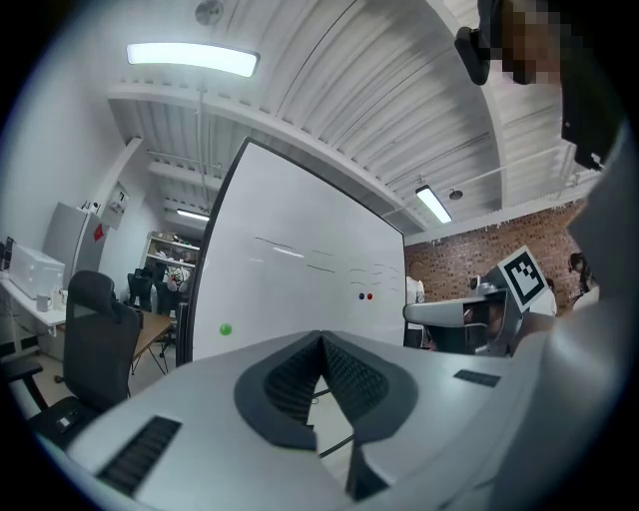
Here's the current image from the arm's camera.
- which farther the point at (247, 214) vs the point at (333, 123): point at (333, 123)
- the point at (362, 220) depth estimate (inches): 32.3
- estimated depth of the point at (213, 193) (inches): 109.9
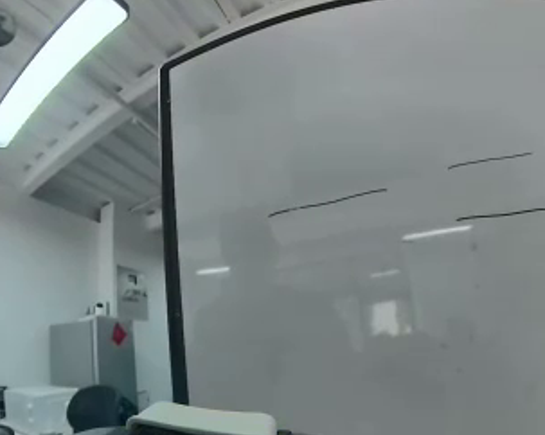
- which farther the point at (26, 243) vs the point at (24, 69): point at (26, 243)
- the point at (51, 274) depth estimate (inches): 78.0
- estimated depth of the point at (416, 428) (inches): 7.8
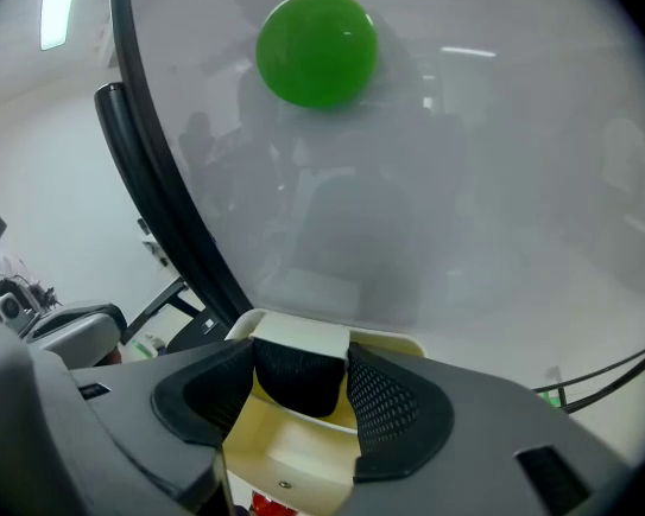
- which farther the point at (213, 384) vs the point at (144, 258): point at (144, 258)
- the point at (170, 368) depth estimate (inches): 2.3
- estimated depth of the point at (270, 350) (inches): 3.7
